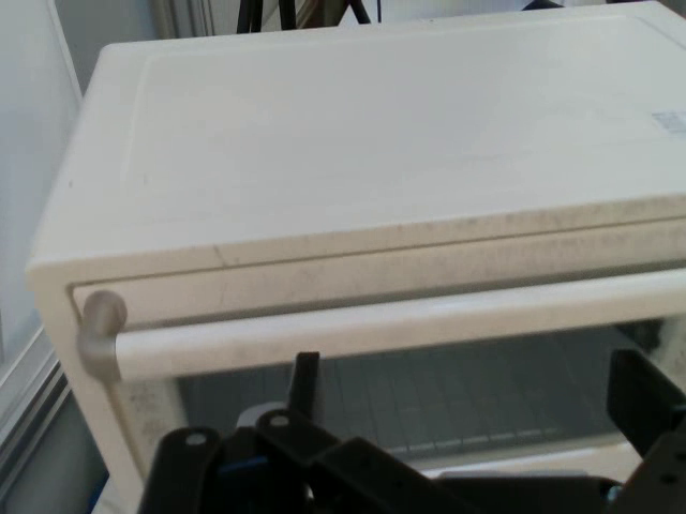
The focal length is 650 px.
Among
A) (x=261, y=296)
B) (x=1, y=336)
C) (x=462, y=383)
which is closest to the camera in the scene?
(x=261, y=296)

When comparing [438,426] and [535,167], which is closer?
[535,167]

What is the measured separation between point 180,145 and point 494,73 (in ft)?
0.794

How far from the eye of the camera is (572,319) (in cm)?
33.5

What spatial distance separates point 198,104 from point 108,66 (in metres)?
0.110

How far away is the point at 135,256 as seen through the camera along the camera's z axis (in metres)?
0.341

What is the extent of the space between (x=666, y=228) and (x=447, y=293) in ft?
0.425

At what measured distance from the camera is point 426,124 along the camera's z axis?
43.5 centimetres

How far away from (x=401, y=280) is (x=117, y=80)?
285mm

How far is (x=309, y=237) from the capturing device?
34.8 cm

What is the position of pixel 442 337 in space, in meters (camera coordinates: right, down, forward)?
(0.050, 0.041, 0.328)

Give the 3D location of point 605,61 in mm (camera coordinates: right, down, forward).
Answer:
(202, -151, 506)

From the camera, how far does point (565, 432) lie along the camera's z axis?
53.5 cm

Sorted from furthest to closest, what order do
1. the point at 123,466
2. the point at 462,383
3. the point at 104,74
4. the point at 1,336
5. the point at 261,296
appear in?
1. the point at 1,336
2. the point at 462,383
3. the point at 104,74
4. the point at 123,466
5. the point at 261,296

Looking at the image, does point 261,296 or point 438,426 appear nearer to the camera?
point 261,296

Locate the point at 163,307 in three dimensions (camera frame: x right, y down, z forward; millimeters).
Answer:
(-99, 29, 358)

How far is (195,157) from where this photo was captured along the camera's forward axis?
1.345ft

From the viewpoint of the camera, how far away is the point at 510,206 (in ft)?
1.180

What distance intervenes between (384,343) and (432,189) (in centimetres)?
10.1

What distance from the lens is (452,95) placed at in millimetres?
468

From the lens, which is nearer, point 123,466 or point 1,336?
point 123,466

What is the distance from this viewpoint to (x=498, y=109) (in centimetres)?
44.8

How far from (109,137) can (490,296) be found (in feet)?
0.878
